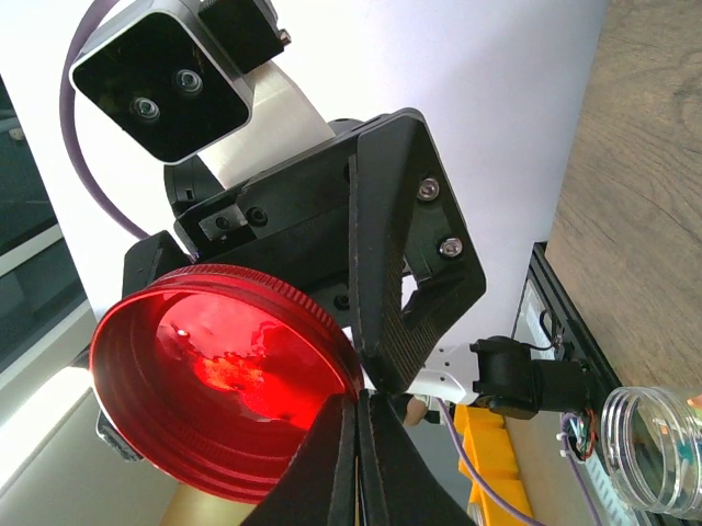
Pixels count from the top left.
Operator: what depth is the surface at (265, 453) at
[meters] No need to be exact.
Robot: 0.12
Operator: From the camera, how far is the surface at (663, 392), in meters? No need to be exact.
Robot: 0.23
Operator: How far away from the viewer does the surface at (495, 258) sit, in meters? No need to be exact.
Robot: 0.79
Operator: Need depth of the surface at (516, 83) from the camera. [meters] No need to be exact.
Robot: 0.64
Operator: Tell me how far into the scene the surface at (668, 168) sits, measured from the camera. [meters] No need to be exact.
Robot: 0.40
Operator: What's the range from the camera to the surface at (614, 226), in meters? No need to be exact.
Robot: 0.49
